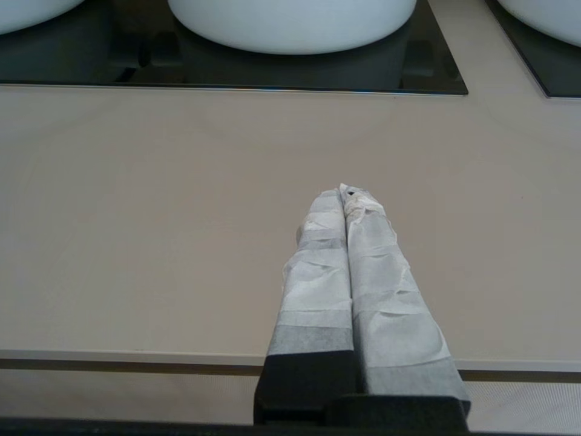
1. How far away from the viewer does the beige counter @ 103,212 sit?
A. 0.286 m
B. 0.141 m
A
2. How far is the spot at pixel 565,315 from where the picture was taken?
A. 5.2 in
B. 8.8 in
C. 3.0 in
B
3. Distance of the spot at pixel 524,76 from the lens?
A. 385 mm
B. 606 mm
A
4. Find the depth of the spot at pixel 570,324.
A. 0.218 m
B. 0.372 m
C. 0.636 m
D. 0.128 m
A
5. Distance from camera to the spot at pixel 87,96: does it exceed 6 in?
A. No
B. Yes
B
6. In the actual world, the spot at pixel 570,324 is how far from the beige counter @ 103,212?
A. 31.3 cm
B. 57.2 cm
A
